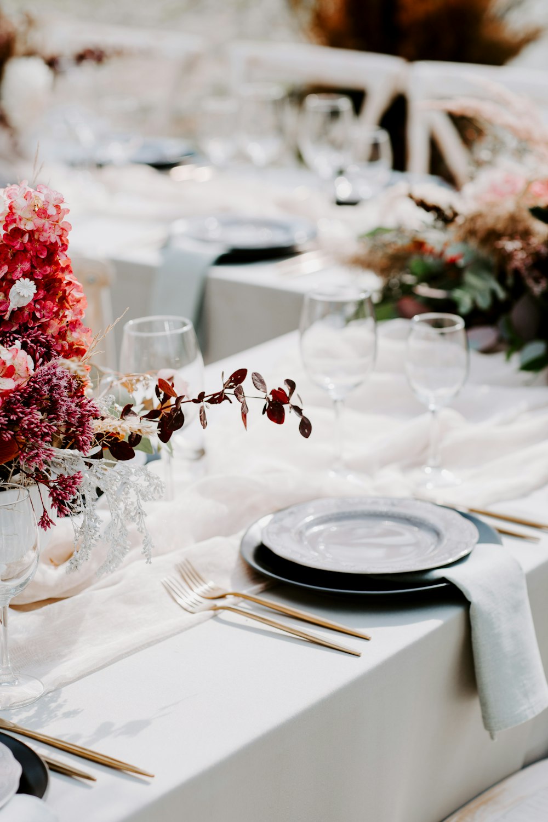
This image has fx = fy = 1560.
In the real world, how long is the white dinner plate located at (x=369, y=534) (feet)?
0.7 feet

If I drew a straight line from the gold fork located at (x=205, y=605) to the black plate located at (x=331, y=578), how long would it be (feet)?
0.4 feet

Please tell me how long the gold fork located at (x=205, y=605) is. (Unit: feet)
0.7 feet

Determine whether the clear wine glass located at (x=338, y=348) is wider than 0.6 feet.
No

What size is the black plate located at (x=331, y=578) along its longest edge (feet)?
0.8 feet

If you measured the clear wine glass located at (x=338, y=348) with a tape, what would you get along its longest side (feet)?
0.7 feet

